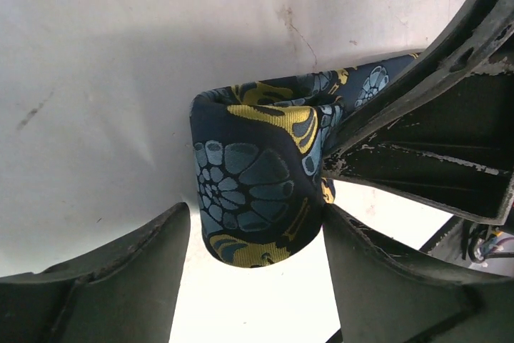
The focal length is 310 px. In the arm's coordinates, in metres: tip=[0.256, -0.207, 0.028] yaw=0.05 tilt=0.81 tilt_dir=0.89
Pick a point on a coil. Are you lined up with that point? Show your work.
Coil: at (259, 189)
Spot straight below the gripper: (252, 208)
Gap right in the picture ≈ -0.017 m (measured parallel to the ground, though from here the point appears right of the landing spot)
Gap up in the picture ≈ 0.023 m
Picture right, in the arm's axes = (cos(yaw), sin(yaw)) = (cos(0.05), sin(0.05)) = (0.999, 0.050)
Picture up, in the arm's axes = (-sin(yaw), cos(yaw)) = (-0.050, 0.999)
Move = gap right × picture right + gap up × picture up = -0.017 × (0.999, 0.050) + 0.023 × (-0.050, 0.999) = (-0.018, 0.022) m
New position = tip + move = (0.256, -0.207) + (-0.018, 0.022) = (0.238, -0.185) m
Distance to move = √((-0.018)² + 0.022²) = 0.028 m
Lined up (within 0.02 m)? 0.028 ≥ 0.02, so no
